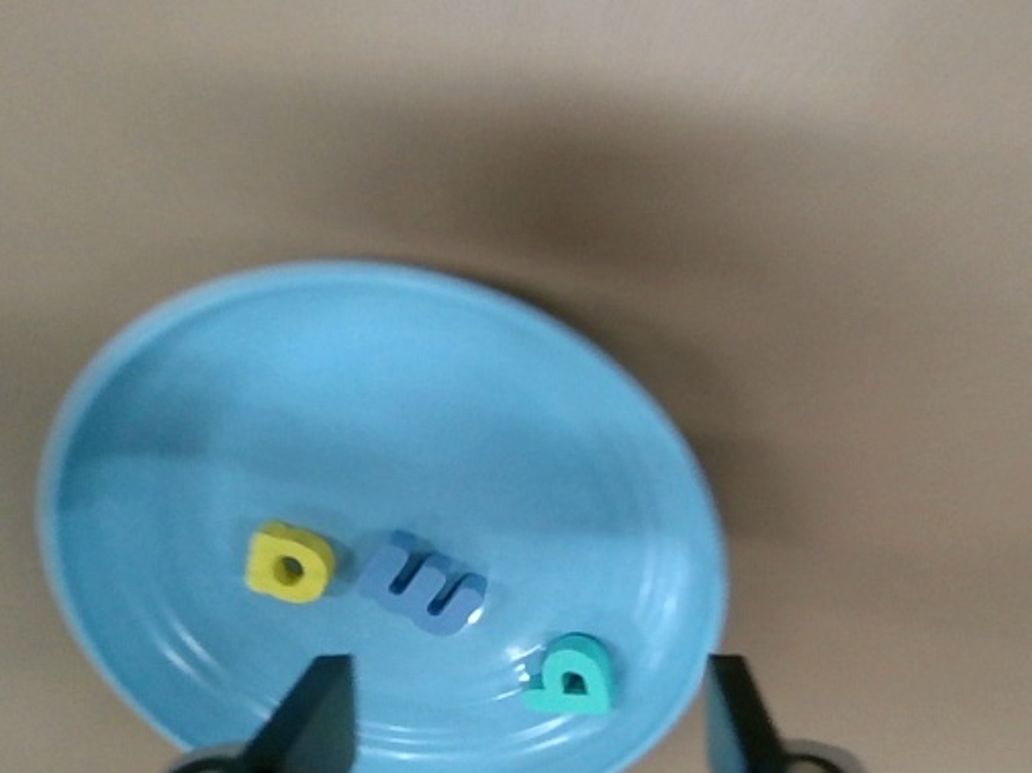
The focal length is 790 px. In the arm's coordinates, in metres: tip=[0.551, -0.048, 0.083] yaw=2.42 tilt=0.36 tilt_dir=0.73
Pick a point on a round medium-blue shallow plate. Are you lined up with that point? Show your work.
Round medium-blue shallow plate: pixel (330, 379)
Going straight down, the gripper lands at: (557, 476)
Offset right in the image ~ -0.065 m
Offset up in the image ~ 0.031 m
Image right, in the arm's axes = (cos(yaw), sin(yaw)) = (cos(2.42), sin(2.42)) = (-0.751, 0.661)
Image up, in the arm's axes = (-sin(yaw), cos(yaw)) = (-0.661, -0.751)
Move = offset right * image right + offset up * image up = -0.065 * (-0.751, 0.661) + 0.031 * (-0.661, -0.751) = (0.028, -0.066) m
Target = tip + move = (0.551, -0.048) + (0.028, -0.066) = (0.579, -0.114) m
Length of the move = sqrt(0.028**2 + (-0.066)**2) = 0.072 m
Lined up (within 0.02 m)? 0.072 >= 0.02, so no
